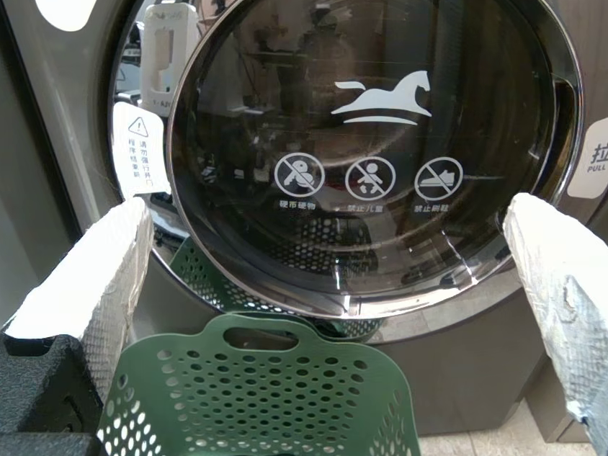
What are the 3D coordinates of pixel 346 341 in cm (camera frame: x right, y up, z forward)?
(5.4, -15.0, 62.6)

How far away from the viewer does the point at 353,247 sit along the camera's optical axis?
0.552 metres

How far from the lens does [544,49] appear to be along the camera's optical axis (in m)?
0.430

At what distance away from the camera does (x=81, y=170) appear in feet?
1.612

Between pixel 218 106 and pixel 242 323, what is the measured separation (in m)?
0.285

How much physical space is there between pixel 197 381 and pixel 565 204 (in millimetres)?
533

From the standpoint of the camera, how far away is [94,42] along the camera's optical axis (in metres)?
0.399

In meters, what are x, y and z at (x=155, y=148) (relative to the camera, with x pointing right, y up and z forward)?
(-0.145, 0.078, 0.457)

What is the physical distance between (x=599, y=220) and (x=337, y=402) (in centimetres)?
42.2

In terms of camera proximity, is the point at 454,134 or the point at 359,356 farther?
the point at 359,356

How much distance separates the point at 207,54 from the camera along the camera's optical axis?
0.410 meters

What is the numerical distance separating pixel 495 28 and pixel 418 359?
447 millimetres

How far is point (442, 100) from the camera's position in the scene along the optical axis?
455 mm

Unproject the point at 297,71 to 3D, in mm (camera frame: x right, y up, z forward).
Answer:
(-6, 142, 427)

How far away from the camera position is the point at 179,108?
0.437m

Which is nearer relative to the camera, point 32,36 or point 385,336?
point 32,36

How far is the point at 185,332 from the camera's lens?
0.636 meters

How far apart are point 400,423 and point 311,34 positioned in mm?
465

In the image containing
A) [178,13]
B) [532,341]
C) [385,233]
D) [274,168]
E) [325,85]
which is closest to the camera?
[178,13]

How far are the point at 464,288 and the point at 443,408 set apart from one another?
0.300 meters

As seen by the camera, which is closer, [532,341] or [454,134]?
[454,134]

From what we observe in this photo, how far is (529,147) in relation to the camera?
1.622 ft

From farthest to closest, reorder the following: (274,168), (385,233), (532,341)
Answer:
(532,341), (385,233), (274,168)
